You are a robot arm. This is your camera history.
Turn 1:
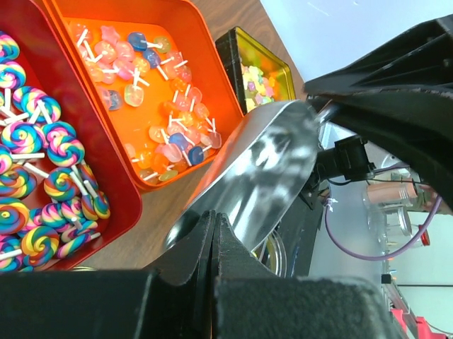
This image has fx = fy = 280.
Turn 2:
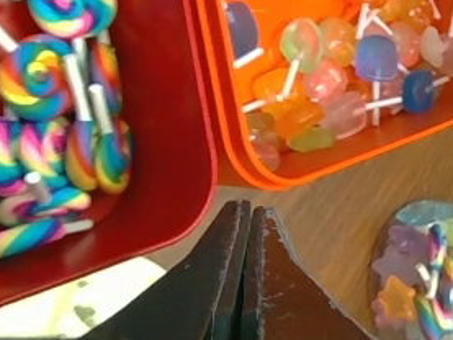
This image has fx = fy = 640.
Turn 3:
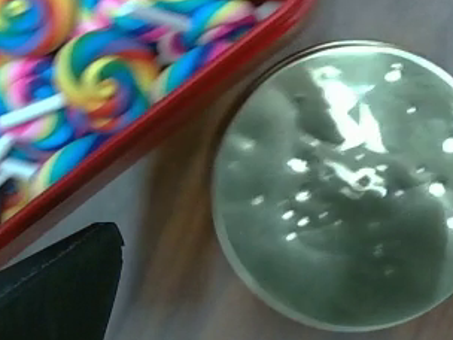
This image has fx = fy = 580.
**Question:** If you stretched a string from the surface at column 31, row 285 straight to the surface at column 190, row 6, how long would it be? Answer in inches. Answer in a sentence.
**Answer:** In the real scene, the surface at column 31, row 285 and the surface at column 190, row 6 are separated by 3.0 inches, point to point.

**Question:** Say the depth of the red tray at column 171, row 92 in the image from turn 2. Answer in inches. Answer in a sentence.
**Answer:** The red tray at column 171, row 92 in the image from turn 2 appears at a camera distance of 7.8 inches.

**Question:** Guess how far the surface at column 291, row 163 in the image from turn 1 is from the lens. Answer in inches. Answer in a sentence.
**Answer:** Looking through the camera, the surface at column 291, row 163 in the image from turn 1 is about 6.8 inches away.

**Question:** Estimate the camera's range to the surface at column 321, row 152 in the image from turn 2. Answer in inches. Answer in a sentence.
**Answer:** The distance from the camera to the surface at column 321, row 152 in the image from turn 2 is 10.0 inches.

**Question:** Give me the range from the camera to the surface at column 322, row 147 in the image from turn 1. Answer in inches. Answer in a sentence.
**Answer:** The image puts the surface at column 322, row 147 in the image from turn 1 at a depth of 27.2 inches.

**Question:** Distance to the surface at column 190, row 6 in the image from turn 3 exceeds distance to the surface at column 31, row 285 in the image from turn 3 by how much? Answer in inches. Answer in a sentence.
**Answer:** Along the optical axis, the surface at column 190, row 6 in the image from turn 3 is offset behind the surface at column 31, row 285 in the image from turn 3 by 1.4 inches.

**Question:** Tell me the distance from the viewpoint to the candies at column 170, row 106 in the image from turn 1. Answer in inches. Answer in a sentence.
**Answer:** Seen from the camera, the candies at column 170, row 106 in the image from turn 1 lies at a depth of 12.9 inches.

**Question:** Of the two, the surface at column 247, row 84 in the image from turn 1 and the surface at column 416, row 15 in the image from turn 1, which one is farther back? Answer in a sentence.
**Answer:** Comparing the surface at column 247, row 84 in the image from turn 1 with the surface at column 416, row 15 in the image from turn 1, the object at greater depth is the surface at column 416, row 15 in the image from turn 1.

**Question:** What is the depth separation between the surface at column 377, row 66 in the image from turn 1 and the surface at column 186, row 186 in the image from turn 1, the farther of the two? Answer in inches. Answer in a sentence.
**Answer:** The depth of the surface at column 186, row 186 in the image from turn 1 exceeds that of the surface at column 377, row 66 in the image from turn 1 by 6.5 inches.

